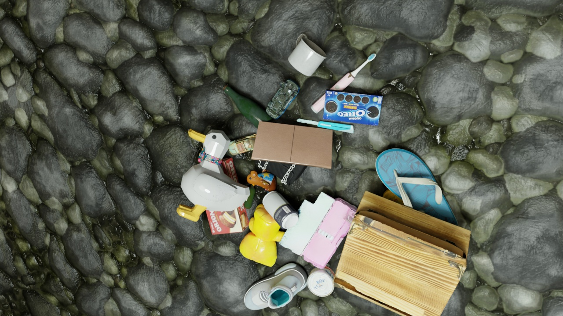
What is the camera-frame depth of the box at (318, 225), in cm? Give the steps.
Edges: (341, 199), (304, 260)
Actual size across the line of sight: about 21.3 cm
Size in pixels = sqrt((341 - 304)^2 + (260 - 199)^2) = 71 px
Focal length: about 400 px
Distance = focal length * actual size / size in pixels = 400 * 21.3 / 71 = 120.0 cm
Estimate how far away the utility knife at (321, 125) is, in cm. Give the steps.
Edges: (296, 119), (353, 129)
Actual size across the line of sight: about 16.4 cm
Size in pixels = sqrt((353 - 296)^2 + (129 - 119)^2) = 58 px
Distance = focal length * actual size / size in pixels = 400 * 16.4 / 58 = 113.1 cm
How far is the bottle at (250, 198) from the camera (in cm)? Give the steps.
Edges: (253, 185), (246, 208)
Actual size across the line of sight: about 7.6 cm
Size in pixels = sqrt((253 - 246)^2 + (208 - 185)^2) = 24 px
Distance = focal length * actual size / size in pixels = 400 * 7.6 / 24 = 126.7 cm
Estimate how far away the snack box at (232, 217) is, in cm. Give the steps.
Edges: (222, 159), (241, 232)
Actual size across the line of sight: about 24.0 cm
Size in pixels = sqrt((241 - 222)^2 + (232 - 159)^2) = 75 px
Distance = focal length * actual size / size in pixels = 400 * 24.0 / 75 = 128.0 cm
